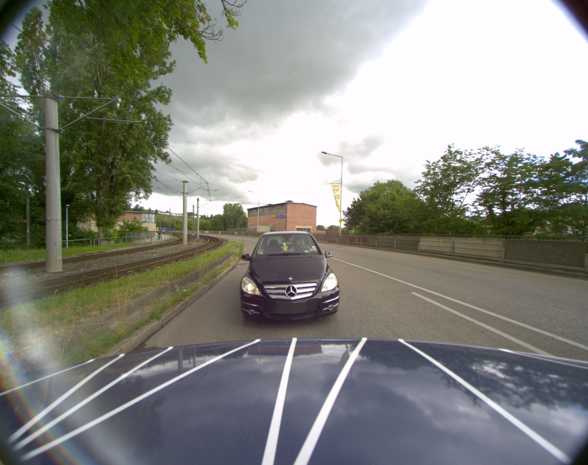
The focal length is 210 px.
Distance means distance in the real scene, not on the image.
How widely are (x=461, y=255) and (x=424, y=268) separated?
98.2 inches

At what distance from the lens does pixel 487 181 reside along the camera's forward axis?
15.6 metres

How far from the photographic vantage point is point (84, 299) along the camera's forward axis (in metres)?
4.35

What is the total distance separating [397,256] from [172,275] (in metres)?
11.6

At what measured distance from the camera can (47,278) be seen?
24.7 ft

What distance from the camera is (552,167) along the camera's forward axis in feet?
38.3

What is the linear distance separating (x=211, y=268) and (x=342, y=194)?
65.3ft

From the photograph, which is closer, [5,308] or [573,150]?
[5,308]

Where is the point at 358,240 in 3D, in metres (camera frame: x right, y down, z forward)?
(5.78, 0.55, 18.83)

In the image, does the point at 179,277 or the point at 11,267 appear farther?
the point at 11,267

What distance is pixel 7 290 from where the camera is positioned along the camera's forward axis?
615 centimetres

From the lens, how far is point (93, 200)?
20514 mm

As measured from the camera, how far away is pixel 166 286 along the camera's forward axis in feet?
17.2

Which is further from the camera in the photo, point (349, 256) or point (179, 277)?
point (349, 256)

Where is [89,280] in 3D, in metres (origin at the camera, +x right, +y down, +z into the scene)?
(-7.46, 1.67, 7.50)

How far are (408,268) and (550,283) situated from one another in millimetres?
3742

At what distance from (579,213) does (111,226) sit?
114 ft

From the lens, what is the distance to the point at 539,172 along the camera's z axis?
43.6ft

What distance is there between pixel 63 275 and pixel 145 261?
416 centimetres

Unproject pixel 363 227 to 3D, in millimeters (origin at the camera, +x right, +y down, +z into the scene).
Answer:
(9038, -987, 27241)

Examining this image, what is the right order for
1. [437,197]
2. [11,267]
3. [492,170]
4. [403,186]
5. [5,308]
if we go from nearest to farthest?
[5,308] < [11,267] < [492,170] < [437,197] < [403,186]

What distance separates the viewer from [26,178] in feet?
58.9

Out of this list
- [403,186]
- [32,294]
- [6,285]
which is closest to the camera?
[32,294]
